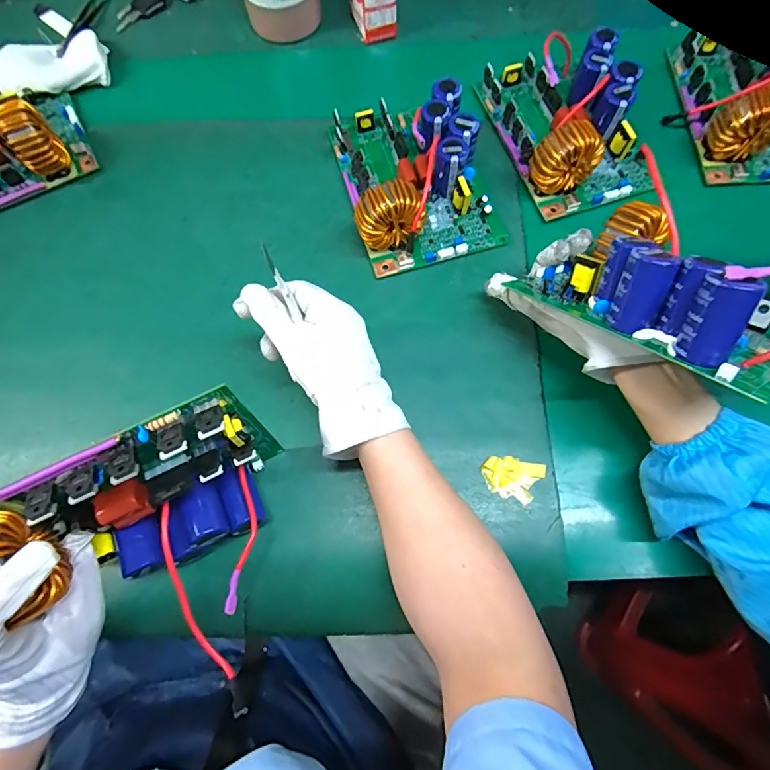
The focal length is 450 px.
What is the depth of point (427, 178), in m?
0.419
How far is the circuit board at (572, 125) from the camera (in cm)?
46.9
